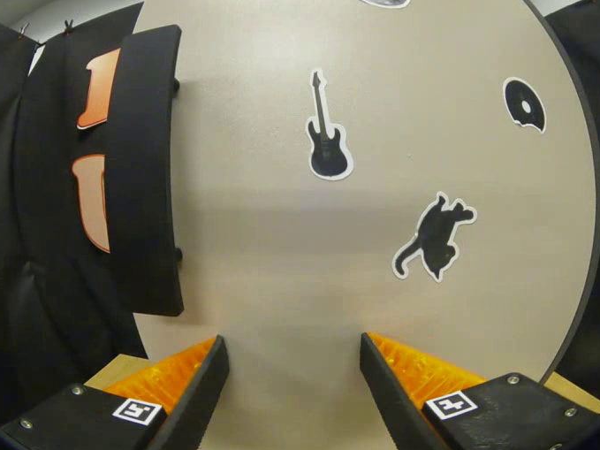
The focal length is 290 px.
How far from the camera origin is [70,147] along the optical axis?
71.5cm

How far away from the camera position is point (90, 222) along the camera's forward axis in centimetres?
76.1

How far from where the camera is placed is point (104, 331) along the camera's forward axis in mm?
860

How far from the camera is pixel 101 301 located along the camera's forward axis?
0.850 meters

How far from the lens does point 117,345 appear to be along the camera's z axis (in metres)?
0.868

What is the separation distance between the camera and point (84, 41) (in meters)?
0.623

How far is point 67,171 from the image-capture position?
0.734m

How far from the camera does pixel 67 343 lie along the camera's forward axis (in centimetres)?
69.9

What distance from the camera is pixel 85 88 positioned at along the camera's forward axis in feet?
2.190

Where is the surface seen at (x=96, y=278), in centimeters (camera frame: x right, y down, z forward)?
(-75.1, 23.9, 83.5)
